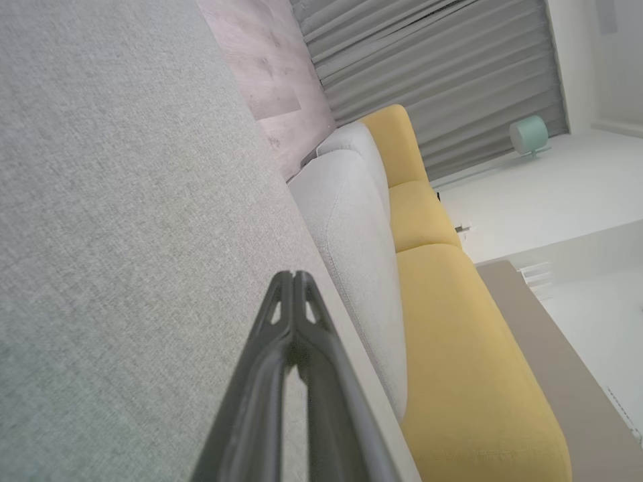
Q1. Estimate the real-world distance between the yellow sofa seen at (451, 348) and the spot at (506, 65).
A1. 3180 mm.

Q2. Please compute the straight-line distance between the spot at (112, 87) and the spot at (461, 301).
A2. 1266 mm.

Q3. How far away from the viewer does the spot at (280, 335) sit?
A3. 75 mm.

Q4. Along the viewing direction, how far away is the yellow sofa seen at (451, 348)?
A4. 1025 mm.

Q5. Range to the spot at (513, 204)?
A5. 2438 mm.

